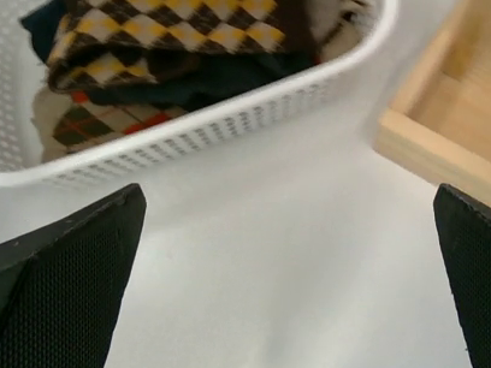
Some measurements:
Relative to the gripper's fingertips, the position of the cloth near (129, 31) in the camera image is higher.
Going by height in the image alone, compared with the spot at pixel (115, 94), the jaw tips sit lower.
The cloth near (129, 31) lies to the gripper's left.
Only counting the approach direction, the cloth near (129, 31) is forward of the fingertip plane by 18.4 cm.
